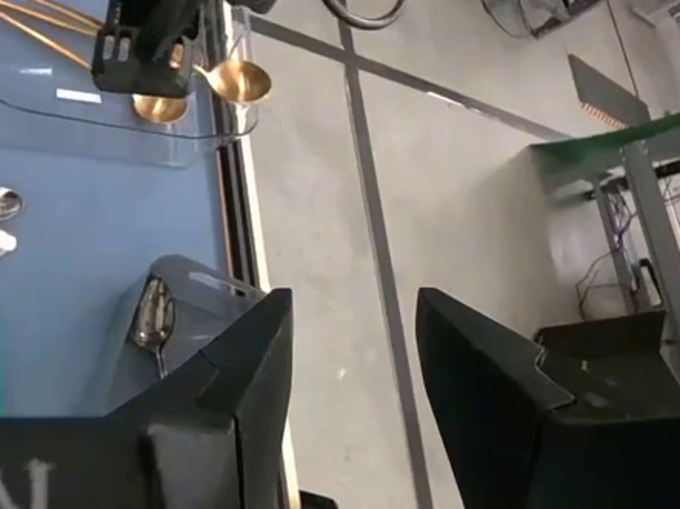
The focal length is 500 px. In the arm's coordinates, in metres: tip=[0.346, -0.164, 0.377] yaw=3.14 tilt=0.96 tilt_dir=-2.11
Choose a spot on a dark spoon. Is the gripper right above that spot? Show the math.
Dark spoon: pixel (153, 322)
Spot straight below the gripper: (46, 413)
Offset right in the picture ≈ 0.066 m
Offset up in the picture ≈ 0.077 m
Picture right, in the arm's axes = (cos(yaw), sin(yaw)) = (cos(3.14), sin(3.14)) = (-1.000, 0.002)
Picture up, in the arm's axes = (-sin(yaw), cos(yaw)) = (-0.002, -1.000)
Move = offset right × picture right + offset up × picture up = 0.066 × (-1.000, 0.002) + 0.077 × (-0.002, -1.000) = (-0.066, -0.077) m
New position = tip + move = (0.346, -0.164) + (-0.066, -0.077) = (0.280, -0.241) m
Length of the move = √((-0.066)² + (-0.077)²) = 0.101 m
Lined up (within 0.02 m)? 0.101 ≥ 0.02, so no
